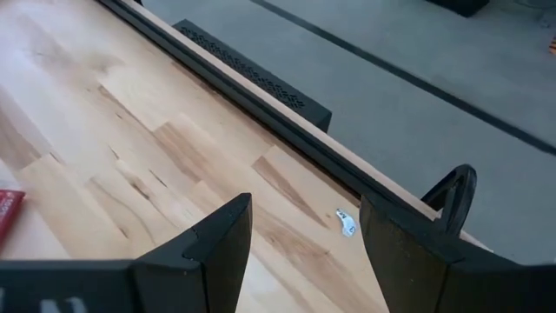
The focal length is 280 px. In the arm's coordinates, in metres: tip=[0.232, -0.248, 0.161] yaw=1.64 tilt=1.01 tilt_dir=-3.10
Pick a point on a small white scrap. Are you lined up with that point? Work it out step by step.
Small white scrap: at (347, 223)
Spot straight below the gripper: (288, 296)
Offset right in the image ≈ 0.059 m
Offset up in the image ≈ 0.066 m
Image right, in the arm's axes = (cos(yaw), sin(yaw)) = (cos(1.64), sin(1.64)) = (-0.069, 0.998)
Image up, in the arm's axes = (-sin(yaw), cos(yaw)) = (-0.998, -0.069)
Move = offset right × image right + offset up × image up = 0.059 × (-0.069, 0.998) + 0.066 × (-0.998, -0.069) = (-0.070, 0.054) m
New position = tip + move = (0.232, -0.248) + (-0.070, 0.054) = (0.162, -0.194) m
Length of the move = √((-0.070)² + 0.054²) = 0.088 m
Lined up (within 0.02 m)? 0.088 ≥ 0.02, so no
